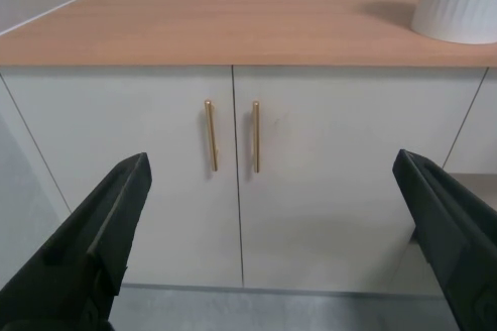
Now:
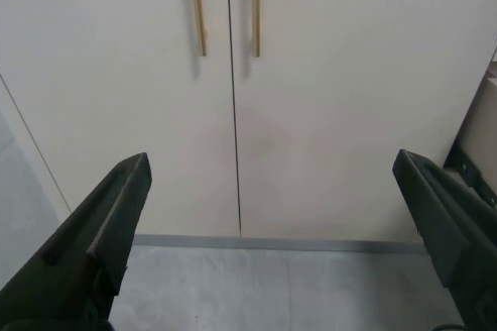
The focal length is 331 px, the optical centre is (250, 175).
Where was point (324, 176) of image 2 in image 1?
[313, 245]
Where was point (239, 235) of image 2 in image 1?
[241, 285]
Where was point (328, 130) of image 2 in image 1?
[315, 214]
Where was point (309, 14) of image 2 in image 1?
[299, 141]
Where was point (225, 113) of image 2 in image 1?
[231, 202]
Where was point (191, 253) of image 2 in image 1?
[199, 297]
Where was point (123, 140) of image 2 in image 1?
[147, 219]
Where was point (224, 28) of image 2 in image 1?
[231, 149]
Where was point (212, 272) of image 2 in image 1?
[218, 315]
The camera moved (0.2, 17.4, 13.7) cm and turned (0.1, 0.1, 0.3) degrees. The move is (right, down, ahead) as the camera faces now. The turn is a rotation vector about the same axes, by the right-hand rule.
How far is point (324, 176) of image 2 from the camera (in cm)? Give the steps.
In image 1: (313, 245)
Lens distortion: small
With the camera's turn undone = (313, 245) rotated by (-0.1, -0.1, -0.3) degrees = (313, 245)
Disparity in y = 245 − 176 = 69 px
Pixels from centre = 245 − 175 = 70 px
Depth = (focal length × move down − pixels from centre × move ahead) / disparity = (331 × 17.4 − 70 × 13.7) / 69 = (5759.4 − 959) / 69 = 4800.4 / 69 = 69.6 cm
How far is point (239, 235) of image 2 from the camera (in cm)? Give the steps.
In image 1: (241, 285)
Lens distortion: small
With the camera's turn undone = (241, 285) rotated by (-0.1, -0.1, -0.3) degrees = (241, 286)
Disparity in y = 286 − 235 = 51 px
Pixels from centre = 286 − 175 = 111 px
Depth = (focal length × move down − pixels from centre × move ahead) / disparity = (331 × 17.4 − 111 × 13.7) / 51 = (5759.4 − 1520.7) / 51 = 4238.7 / 51 = 83.1 cm
